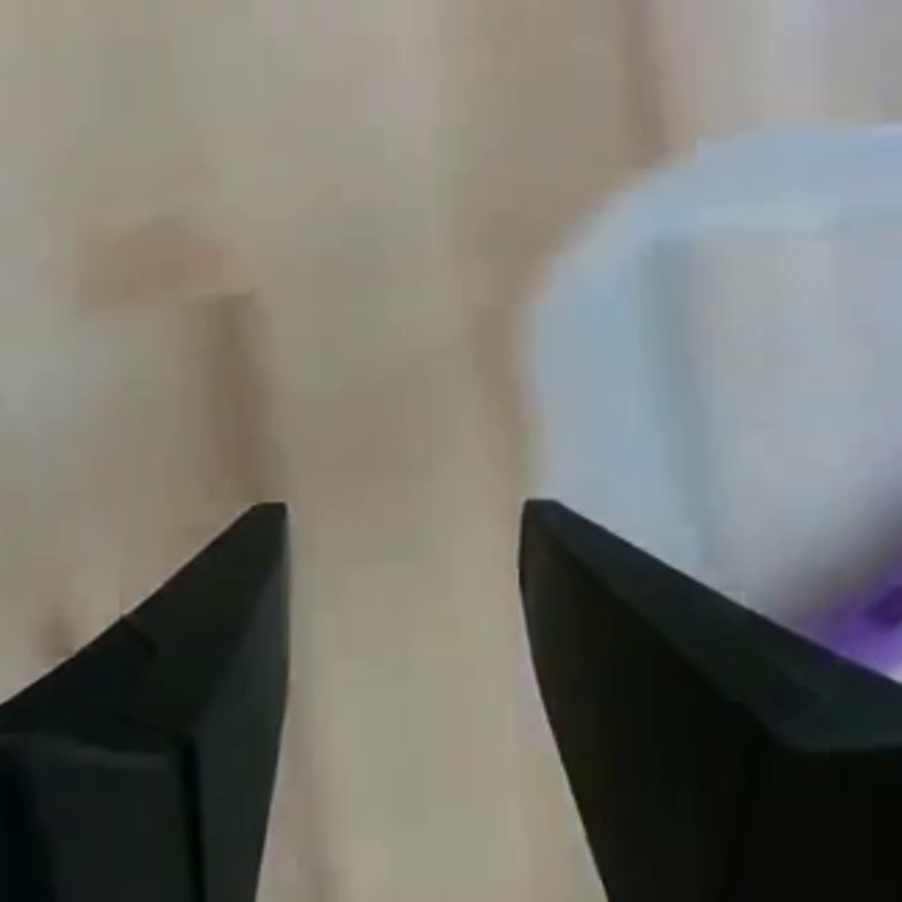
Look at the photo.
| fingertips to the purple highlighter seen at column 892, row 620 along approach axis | 7.7cm |
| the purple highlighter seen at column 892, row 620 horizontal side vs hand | Right |
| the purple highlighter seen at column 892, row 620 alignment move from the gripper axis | Right by 11.4cm; down by 6.2cm |
